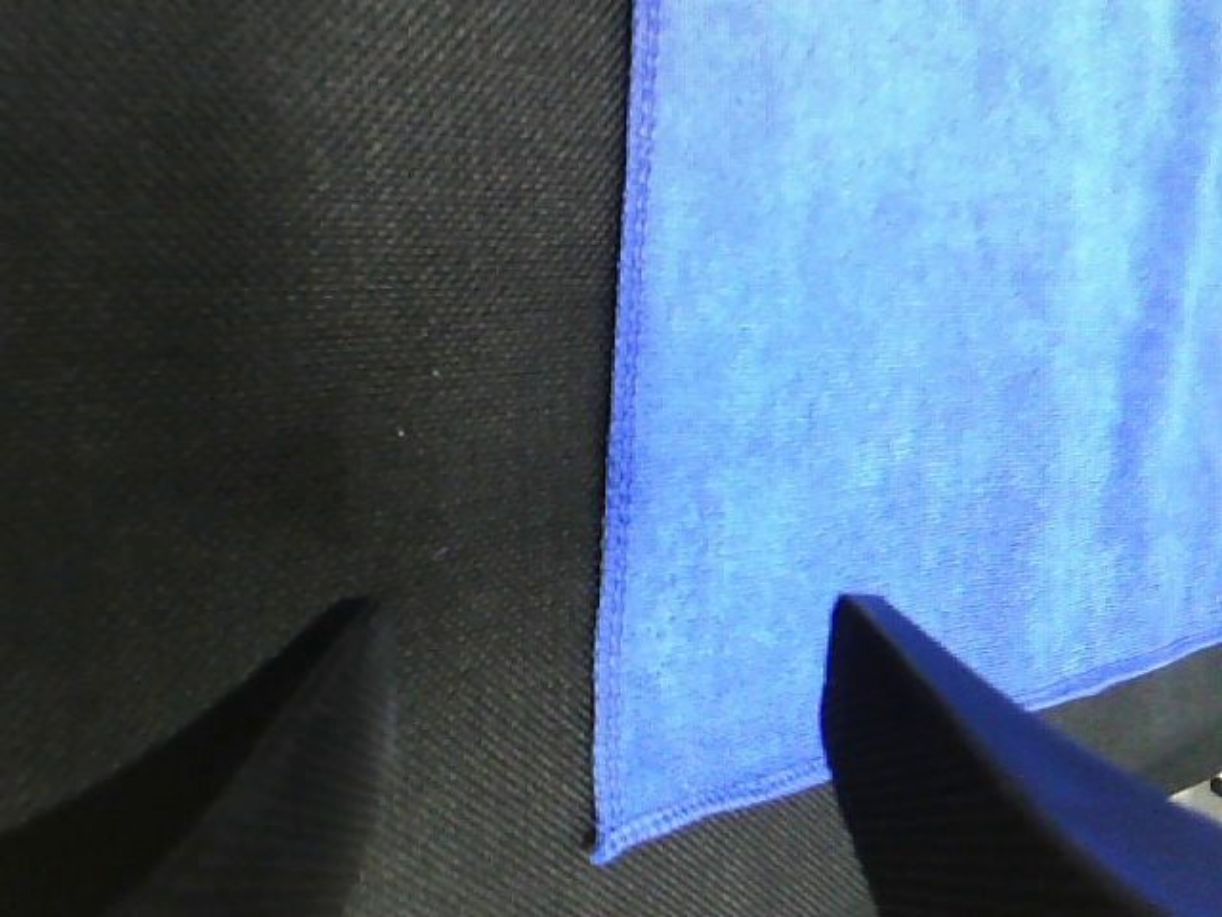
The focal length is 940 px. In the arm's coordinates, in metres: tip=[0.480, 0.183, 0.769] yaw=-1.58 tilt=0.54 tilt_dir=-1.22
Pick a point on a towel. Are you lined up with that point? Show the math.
Towel: at (919, 325)
Where the gripper would land: (465, 554)
Error right in the picture ≈ 0.114 m
Error up in the picture ≈ 0.036 m
Picture right, in the arm's axes = (cos(yaw), sin(yaw)) = (cos(-1.58), sin(-1.58)) = (-0.009, -1.000)
Picture up, in the arm's axes = (-sin(yaw), cos(yaw)) = (1.000, -0.009)
Move = error right × picture right + error up × picture up = 0.114 × (-0.009, -1.000) + 0.036 × (1.000, -0.009) = (0.035, -0.114) m
Goal = tip + move = (0.480, 0.183) + (0.035, -0.114) = (0.515, 0.069) m
Distance to move = √(0.035² + (-0.114)²) = 0.119 m
Lined up (within 0.02 m)? 0.119 ≥ 0.02, so no
